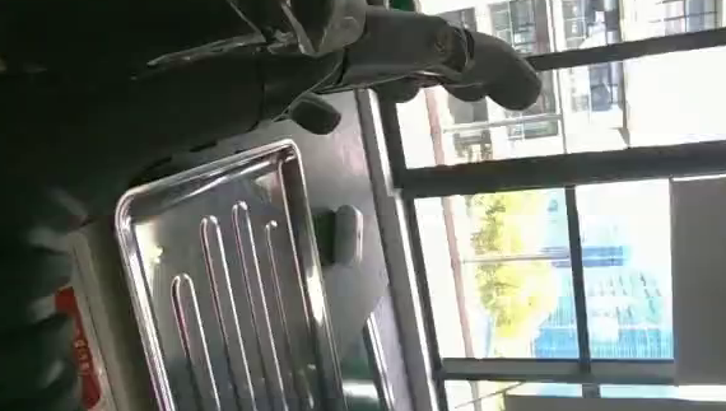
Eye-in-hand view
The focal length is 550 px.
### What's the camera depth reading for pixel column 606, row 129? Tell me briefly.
The depth is 2.03 m.

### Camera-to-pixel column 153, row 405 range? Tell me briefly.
The depth is 0.31 m.

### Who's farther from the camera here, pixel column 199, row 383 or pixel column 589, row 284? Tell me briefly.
Pixel column 589, row 284 is the more distant one.

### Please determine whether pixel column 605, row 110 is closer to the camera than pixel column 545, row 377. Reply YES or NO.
YES.

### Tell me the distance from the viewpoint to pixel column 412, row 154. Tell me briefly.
Its depth is about 2.34 m.

